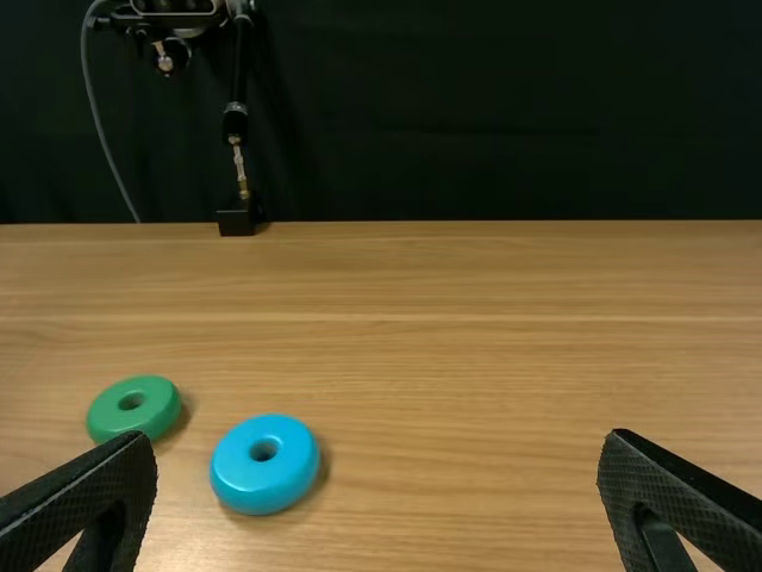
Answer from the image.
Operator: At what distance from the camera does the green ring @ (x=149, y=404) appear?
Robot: approximately 30.6 centimeters
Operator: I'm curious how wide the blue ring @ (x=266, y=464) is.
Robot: approximately 6.1 centimeters
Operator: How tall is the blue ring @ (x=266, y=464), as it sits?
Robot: approximately 2.2 centimeters
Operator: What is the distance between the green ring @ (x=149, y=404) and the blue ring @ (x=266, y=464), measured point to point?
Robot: approximately 10.2 centimeters
